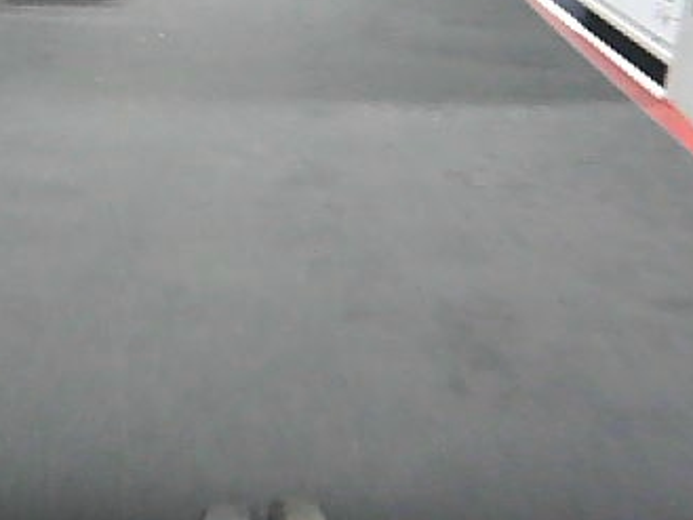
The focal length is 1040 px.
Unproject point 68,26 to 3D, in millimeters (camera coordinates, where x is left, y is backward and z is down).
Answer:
(311, -1168, -262)

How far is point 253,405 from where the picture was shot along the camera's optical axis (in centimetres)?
46.4

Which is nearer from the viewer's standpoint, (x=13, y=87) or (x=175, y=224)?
(x=175, y=224)

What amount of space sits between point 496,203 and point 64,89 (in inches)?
16.88

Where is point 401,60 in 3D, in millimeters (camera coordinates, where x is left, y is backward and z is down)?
(-55, -1090, -204)

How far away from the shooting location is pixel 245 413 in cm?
45.7

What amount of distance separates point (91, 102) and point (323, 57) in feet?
0.915

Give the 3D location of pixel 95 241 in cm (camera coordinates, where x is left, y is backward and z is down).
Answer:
(15.1, -62.2, -1.2)

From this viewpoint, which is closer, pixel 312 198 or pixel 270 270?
pixel 270 270

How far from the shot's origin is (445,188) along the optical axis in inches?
29.21

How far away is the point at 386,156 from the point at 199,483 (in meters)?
0.431

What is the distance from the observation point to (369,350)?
0.516m

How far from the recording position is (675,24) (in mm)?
1031

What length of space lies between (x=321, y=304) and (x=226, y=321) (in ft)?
0.179

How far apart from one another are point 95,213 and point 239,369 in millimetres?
218

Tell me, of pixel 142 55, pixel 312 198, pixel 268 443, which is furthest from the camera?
pixel 142 55

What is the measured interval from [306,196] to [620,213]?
8.15 inches

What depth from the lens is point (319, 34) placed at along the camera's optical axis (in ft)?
3.904

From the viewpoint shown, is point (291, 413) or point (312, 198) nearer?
point (291, 413)

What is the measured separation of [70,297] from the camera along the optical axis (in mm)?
550

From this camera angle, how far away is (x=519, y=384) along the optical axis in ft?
1.618

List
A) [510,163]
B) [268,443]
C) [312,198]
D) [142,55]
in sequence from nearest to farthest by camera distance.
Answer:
[268,443]
[312,198]
[510,163]
[142,55]

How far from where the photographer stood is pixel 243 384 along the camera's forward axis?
18.81 inches
